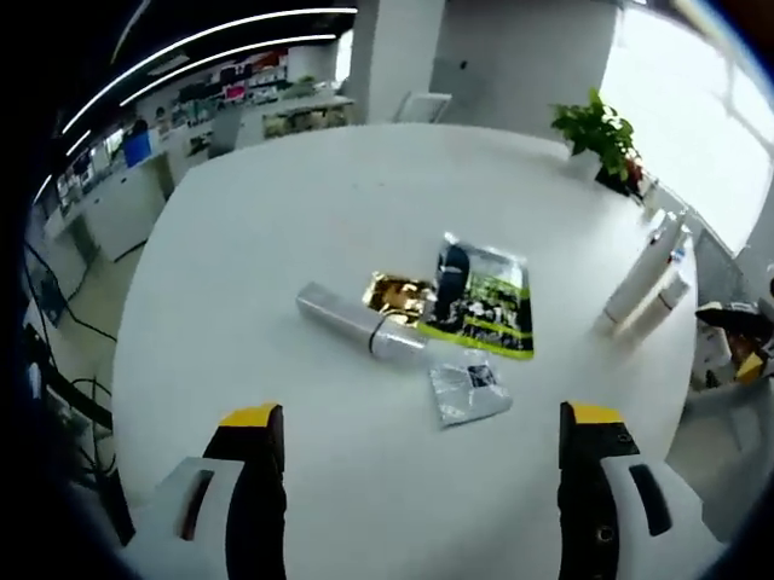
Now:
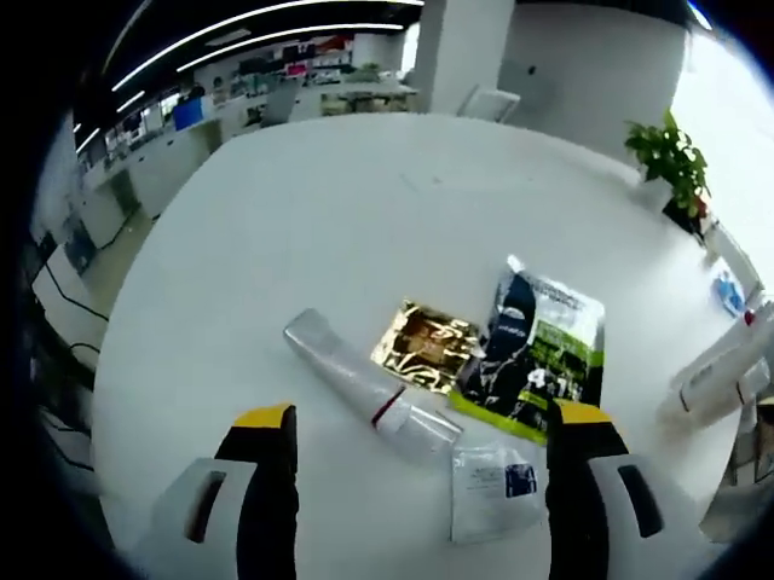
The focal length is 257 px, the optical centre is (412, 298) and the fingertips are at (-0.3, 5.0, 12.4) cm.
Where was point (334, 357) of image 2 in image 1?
[334, 309]
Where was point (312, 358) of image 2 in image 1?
[320, 312]
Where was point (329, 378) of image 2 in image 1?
[333, 324]
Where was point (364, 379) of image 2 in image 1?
[357, 320]
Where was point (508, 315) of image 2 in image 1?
[449, 272]
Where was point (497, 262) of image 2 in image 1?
[437, 238]
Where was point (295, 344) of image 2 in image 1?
[305, 307]
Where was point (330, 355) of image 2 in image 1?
[331, 309]
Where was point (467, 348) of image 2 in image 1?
[424, 296]
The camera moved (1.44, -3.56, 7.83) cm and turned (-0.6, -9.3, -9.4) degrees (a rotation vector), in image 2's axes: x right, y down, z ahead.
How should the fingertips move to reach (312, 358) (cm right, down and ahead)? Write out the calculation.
Match in image 1: (320, 312)
Lens distortion: too large to triangulate
Estimated depth ≈ 14.0 cm
Right of the camera ≈ -5.9 cm
Down from the camera ≈ 3.5 cm
From the fingertips = (right, down, depth) - fingertips = (-5.9, 3.5, 14.0) - (-0.3, 5.0, 12.4) = (-5.6, -1.5, 1.6) cm
Between the fingers? no
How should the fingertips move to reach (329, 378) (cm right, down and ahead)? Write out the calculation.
Match in image 1: (333, 324)
Lens distortion: too large to triangulate
Estimated depth ≈ 13.7 cm
Right of the camera ≈ -4.7 cm
Down from the camera ≈ 4.6 cm
From the fingertips = (right, down, depth) - fingertips = (-4.7, 4.6, 13.7) - (-0.3, 5.0, 12.4) = (-4.4, -0.4, 1.3) cm
Between the fingers? maybe
